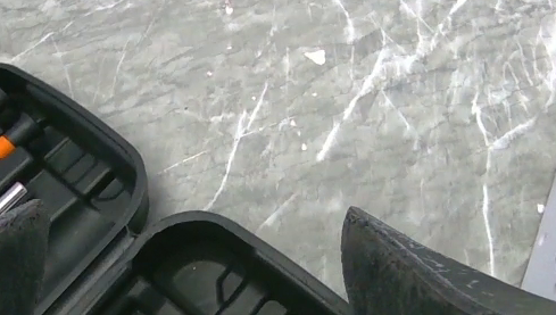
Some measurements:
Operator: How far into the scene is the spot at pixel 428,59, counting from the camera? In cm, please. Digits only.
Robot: 28.5
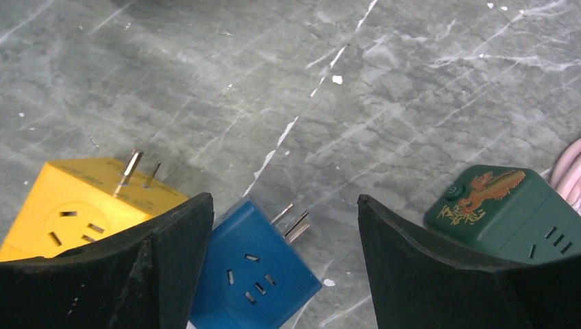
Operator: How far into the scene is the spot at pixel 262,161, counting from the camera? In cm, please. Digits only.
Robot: 20.4
